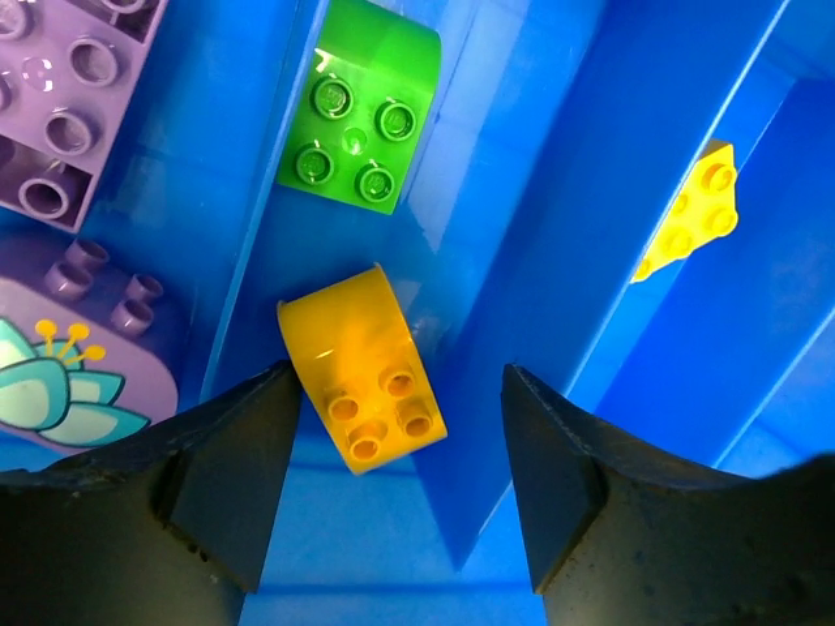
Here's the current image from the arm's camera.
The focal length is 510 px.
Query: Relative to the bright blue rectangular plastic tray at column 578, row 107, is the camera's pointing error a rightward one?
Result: no
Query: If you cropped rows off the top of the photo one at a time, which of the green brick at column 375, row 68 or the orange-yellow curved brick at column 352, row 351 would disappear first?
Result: the green brick
